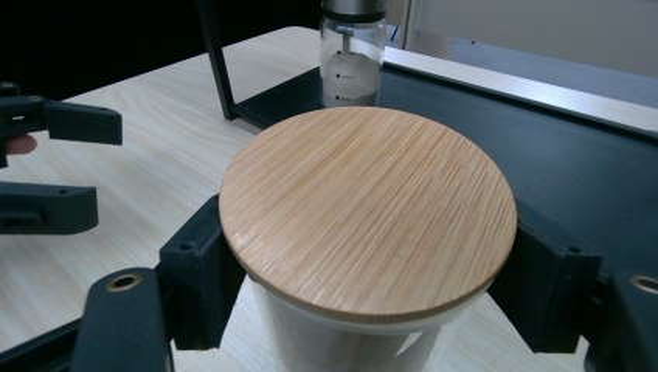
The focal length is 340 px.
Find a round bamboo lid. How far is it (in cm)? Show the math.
Pixel: (368, 205)
Opposite edges: (221, 215), (514, 215)
Size in pixels = 514 - 221 = 293 px
Actual size ~ 5.8 cm
Distance from the camera = focal length * actual size / size in pixels = 340 * 5.8 / 293 = 6.7 cm
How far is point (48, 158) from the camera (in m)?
0.296
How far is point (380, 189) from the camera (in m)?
0.071
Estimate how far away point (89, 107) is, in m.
0.210
